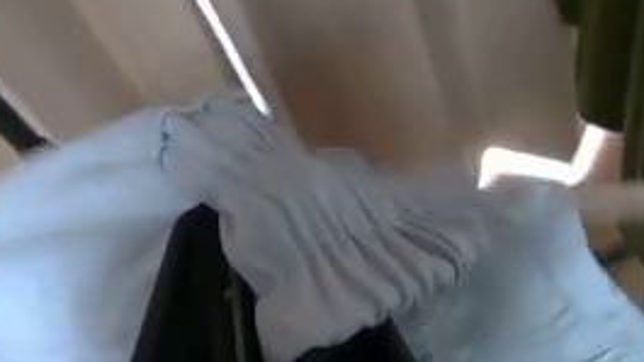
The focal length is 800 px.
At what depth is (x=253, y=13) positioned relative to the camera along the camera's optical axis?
0.891 metres

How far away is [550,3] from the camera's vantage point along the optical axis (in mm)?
1076

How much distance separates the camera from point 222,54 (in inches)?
35.91

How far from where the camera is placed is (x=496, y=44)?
1.099 m

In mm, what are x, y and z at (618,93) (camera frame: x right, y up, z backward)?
(302, 88, -898)

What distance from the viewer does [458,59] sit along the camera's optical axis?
109.2 cm

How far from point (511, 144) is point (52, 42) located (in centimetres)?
73.0

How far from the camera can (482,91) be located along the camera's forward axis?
1.158 m

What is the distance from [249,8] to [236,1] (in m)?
0.023

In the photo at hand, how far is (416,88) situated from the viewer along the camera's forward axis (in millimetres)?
1103

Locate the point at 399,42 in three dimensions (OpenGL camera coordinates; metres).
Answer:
(0.089, 0.168, -1.025)

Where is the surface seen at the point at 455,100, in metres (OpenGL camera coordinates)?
(0.177, 0.108, -1.156)

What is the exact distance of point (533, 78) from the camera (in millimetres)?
1181

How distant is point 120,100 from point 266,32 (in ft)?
0.643

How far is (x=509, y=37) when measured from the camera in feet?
3.592

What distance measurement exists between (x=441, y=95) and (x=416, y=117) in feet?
0.146
